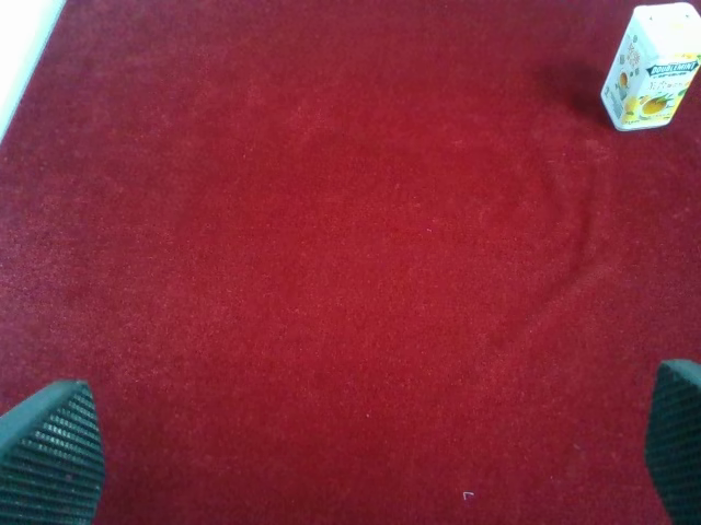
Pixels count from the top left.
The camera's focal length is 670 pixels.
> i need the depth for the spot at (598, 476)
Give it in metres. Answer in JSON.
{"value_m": 0.35}
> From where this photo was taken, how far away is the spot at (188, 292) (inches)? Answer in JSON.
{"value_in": 16}
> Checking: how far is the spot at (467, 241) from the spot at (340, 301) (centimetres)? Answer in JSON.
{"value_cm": 9}
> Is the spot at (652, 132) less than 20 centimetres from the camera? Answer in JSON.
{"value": false}
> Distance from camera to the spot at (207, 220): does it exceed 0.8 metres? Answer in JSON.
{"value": false}
